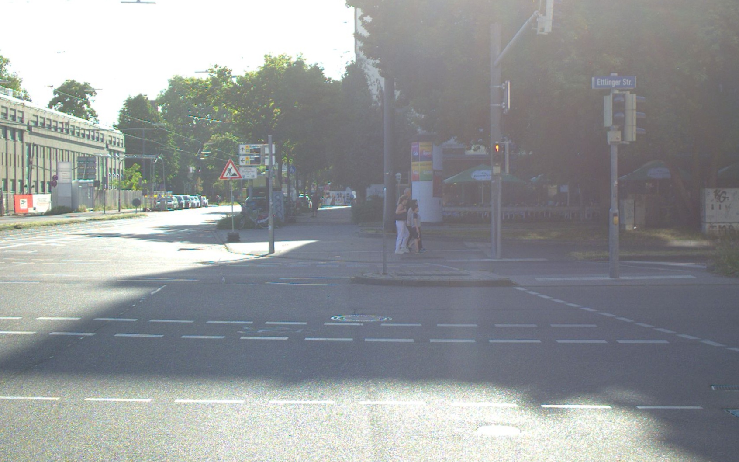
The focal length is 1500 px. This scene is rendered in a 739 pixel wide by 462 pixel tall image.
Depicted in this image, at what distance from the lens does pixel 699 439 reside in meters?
10.1

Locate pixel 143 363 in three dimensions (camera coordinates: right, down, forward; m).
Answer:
(-2.11, 1.23, 13.97)

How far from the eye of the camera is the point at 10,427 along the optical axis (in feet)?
33.0

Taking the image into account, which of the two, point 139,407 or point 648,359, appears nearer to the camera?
point 139,407

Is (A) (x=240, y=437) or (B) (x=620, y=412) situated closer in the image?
(A) (x=240, y=437)

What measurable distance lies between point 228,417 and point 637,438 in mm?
2884

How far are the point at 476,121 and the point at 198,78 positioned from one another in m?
35.3

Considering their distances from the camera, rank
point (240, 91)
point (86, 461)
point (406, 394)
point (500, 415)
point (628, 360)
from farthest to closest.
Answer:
1. point (240, 91)
2. point (628, 360)
3. point (406, 394)
4. point (500, 415)
5. point (86, 461)

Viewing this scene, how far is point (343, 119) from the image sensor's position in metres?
75.7

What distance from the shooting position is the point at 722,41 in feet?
139

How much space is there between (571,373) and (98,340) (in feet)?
17.3

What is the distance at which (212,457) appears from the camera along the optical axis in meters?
9.07

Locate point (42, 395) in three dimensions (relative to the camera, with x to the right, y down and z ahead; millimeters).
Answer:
(-2534, 1269, 11615)

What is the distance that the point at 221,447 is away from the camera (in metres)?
9.48

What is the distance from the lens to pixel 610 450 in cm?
950

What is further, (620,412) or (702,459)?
(620,412)

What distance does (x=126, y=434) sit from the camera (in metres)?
9.84

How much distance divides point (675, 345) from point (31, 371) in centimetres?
694

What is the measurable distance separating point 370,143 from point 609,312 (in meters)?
53.7

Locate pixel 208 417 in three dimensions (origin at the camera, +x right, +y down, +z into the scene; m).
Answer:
(-1.15, 1.32, 10.70)

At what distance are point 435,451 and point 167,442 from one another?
67.4 inches

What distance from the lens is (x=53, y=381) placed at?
12593 mm

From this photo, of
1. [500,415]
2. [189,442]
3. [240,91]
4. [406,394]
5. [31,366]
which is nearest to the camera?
[189,442]
